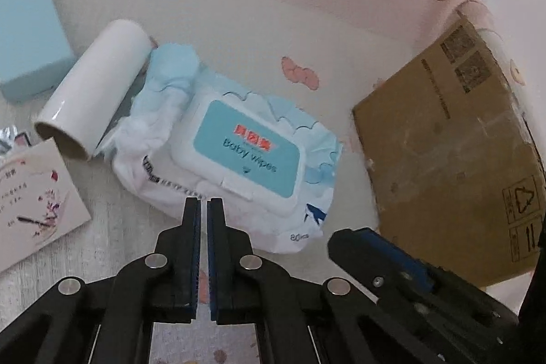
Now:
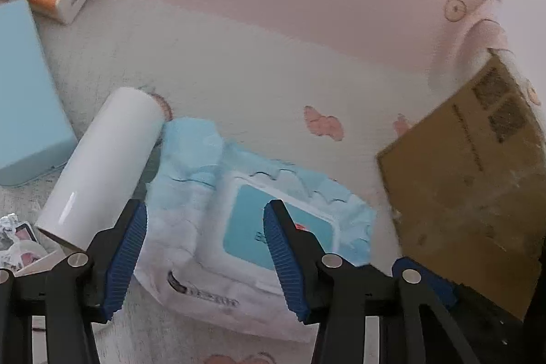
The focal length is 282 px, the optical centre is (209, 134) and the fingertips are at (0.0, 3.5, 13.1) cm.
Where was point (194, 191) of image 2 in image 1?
[171, 95]
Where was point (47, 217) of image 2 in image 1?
[43, 116]
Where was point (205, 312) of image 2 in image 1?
[174, 202]
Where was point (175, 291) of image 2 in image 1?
[148, 180]
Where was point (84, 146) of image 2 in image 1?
[81, 61]
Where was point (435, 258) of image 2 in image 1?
[407, 205]
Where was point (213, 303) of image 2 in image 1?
[182, 194]
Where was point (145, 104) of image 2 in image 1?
[135, 33]
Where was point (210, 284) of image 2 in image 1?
[180, 178]
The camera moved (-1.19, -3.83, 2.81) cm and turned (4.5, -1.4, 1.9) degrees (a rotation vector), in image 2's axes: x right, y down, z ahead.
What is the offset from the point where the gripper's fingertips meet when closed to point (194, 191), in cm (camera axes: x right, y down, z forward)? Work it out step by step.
In image 1: (171, 95)
Lens distortion: small
Without the rotation = (171, 95) rotated by (-4.5, 1.4, -1.9) degrees = (177, 119)
Parallax in y = 119 - 191 = -72 px
Pixels from centre = 119 - 134 = -15 px
Depth = (focal length * move down - pixels from centre * move ahead) / parallax = (282 * (-3.83) - (-15) * 2.81) / (-72) = (-1080.06 - (-42.15)) / (-72) = -1037.91 / (-72) = 14.4 cm
Right of the camera = (x - centre x) * depth / focal length = (194 - 209) * 14.4 / 282 = -0.8 cm
Down from the camera = (y - centre y) * depth / focal length = (191 - 134) * 14.4 / 282 = 2.9 cm
From the fingertips = (right, down, depth) - fingertips = (-0.8, 2.9, 14.4) - (0.0, 3.5, 13.1) = (-0.8, -0.6, 1.3) cm
Is that point where the fingertips would close? maybe
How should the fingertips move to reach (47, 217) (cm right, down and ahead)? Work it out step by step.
In image 1: (43, 116)
Lens distortion: too large to triangulate
Estimated depth ~ 11.5 cm
Right of the camera ~ -7.8 cm
Down from the camera ~ 4.0 cm
From the fingertips = (right, down, depth) - fingertips = (-7.8, 4.0, 11.5) - (0.0, 3.5, 13.1) = (-7.8, 0.5, -1.6) cm
Is that point where the fingertips would close? no
